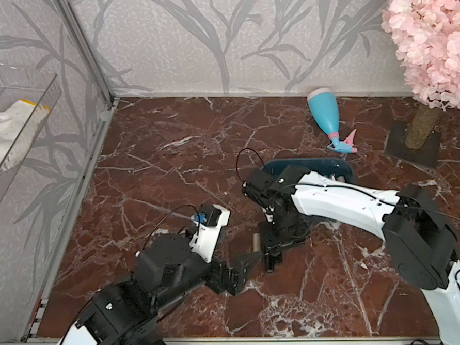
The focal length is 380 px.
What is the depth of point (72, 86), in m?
1.08
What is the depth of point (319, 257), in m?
0.90
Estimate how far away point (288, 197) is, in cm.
64.9
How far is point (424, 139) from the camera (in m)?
1.06
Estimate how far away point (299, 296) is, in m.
0.84
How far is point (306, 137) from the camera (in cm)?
113.0
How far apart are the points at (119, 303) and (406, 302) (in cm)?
60.6
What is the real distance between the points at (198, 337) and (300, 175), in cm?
42.5
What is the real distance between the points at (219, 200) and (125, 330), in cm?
49.2
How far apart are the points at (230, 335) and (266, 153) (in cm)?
47.6
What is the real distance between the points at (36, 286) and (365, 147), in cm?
91.4
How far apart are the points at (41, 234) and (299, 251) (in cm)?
63.1
